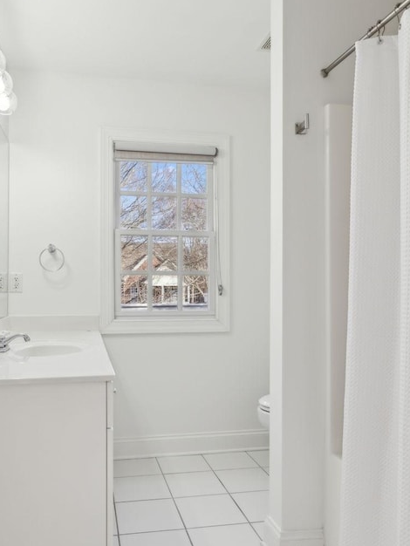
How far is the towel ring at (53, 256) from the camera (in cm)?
283.0
